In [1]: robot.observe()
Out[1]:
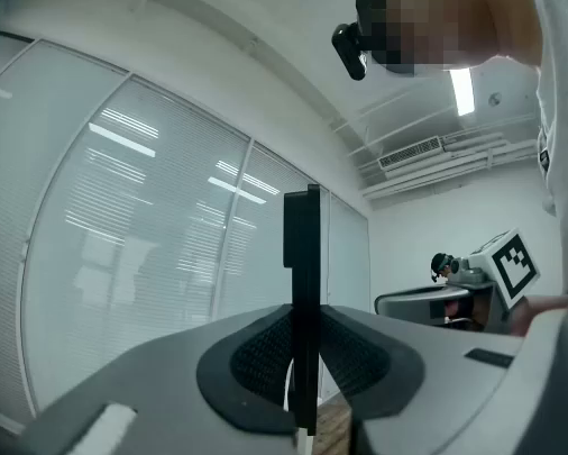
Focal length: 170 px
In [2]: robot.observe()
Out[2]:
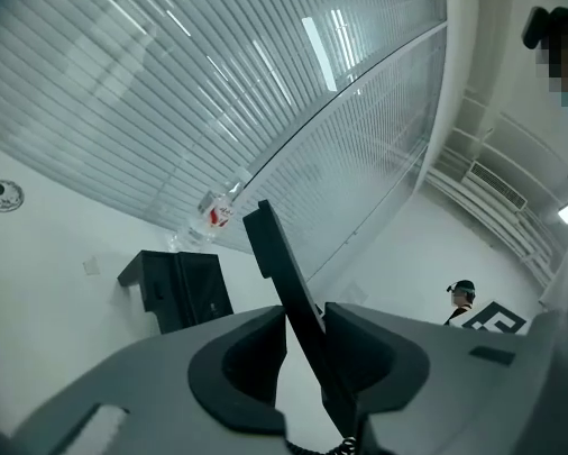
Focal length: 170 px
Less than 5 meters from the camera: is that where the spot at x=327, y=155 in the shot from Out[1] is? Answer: Yes.
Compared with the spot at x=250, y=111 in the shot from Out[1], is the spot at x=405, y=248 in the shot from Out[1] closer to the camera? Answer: No.
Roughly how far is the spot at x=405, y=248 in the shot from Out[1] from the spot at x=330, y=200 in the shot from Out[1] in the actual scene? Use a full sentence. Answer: In the real scene, the spot at x=405, y=248 in the shot from Out[1] and the spot at x=330, y=200 in the shot from Out[1] are separated by 1.40 meters, point to point.
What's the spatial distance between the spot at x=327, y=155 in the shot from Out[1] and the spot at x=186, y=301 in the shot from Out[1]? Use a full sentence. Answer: The straight-line distance between the spot at x=327, y=155 in the shot from Out[1] and the spot at x=186, y=301 in the shot from Out[1] is 2.17 meters.
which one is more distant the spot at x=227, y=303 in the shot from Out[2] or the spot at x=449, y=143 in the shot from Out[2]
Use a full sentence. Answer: Given the spot at x=227, y=303 in the shot from Out[2] and the spot at x=449, y=143 in the shot from Out[2], the farther one from the lens is the spot at x=449, y=143 in the shot from Out[2].
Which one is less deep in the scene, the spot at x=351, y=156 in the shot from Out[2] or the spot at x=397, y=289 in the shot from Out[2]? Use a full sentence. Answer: Of the spot at x=351, y=156 in the shot from Out[2] and the spot at x=397, y=289 in the shot from Out[2], the shallower in depth is the spot at x=351, y=156 in the shot from Out[2].
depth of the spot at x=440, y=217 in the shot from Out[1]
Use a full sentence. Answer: The spot at x=440, y=217 in the shot from Out[1] appears at a camera distance of 1.91 meters.
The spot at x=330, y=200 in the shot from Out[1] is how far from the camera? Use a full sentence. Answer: Judging by eye, the spot at x=330, y=200 in the shot from Out[1] is 1.95 meters from the camera.
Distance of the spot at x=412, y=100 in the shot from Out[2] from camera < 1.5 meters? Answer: Yes.
